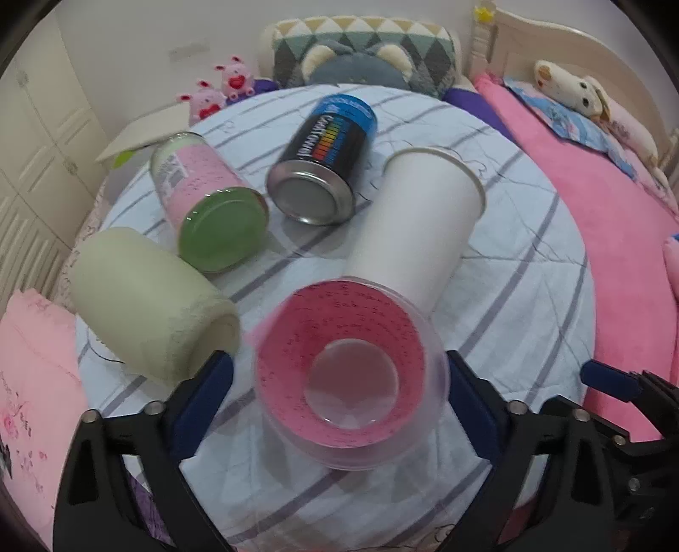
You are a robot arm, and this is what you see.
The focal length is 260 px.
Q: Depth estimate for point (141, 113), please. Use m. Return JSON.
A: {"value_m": 1.026}
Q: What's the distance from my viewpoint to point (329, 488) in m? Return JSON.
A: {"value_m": 0.110}
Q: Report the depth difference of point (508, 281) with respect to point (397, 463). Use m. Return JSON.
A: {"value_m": 0.045}
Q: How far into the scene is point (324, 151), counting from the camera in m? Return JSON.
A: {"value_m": 0.152}
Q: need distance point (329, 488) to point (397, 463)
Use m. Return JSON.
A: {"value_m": 0.040}
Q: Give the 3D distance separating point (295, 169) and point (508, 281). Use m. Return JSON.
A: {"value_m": 0.166}
